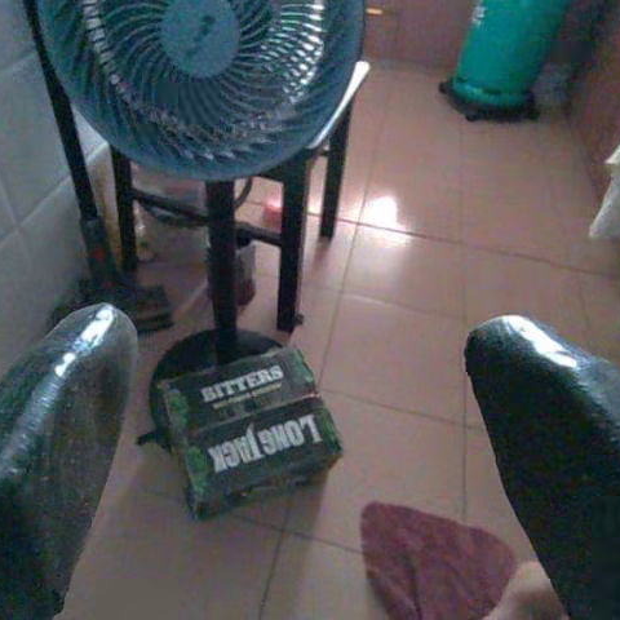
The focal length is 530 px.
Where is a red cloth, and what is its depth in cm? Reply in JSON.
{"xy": [437, 561], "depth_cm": 72.3}
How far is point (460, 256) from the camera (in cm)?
113.4
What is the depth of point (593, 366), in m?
0.07
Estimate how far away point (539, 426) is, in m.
0.08
